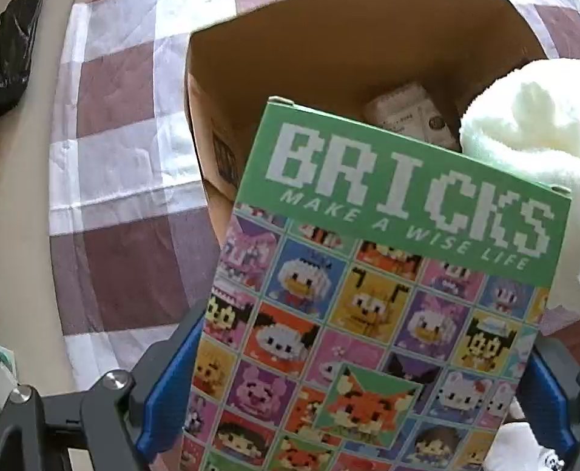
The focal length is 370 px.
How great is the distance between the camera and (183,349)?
0.317 feet

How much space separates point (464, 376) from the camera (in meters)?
0.080

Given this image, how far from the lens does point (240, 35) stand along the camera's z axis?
0.751 ft

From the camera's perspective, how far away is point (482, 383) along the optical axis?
0.079 meters

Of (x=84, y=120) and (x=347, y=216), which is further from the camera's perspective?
(x=84, y=120)

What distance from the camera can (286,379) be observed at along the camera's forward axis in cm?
8.8

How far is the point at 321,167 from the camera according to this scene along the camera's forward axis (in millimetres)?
84

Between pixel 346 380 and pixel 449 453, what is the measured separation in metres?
0.037

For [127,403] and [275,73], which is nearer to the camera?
[127,403]

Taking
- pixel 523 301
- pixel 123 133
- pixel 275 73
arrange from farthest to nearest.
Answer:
pixel 123 133
pixel 275 73
pixel 523 301

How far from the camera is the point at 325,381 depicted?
0.086 meters

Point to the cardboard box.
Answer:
[366,37]

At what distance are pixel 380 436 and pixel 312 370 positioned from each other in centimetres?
2.6

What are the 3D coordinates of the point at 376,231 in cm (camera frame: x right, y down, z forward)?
(1.9, -0.1, 8.2)

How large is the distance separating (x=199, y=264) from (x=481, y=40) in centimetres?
33.0

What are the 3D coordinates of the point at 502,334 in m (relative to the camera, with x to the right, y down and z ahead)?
(0.051, 0.026, 0.078)

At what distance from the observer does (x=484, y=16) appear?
22.4 cm

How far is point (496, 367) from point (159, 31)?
47.4 cm
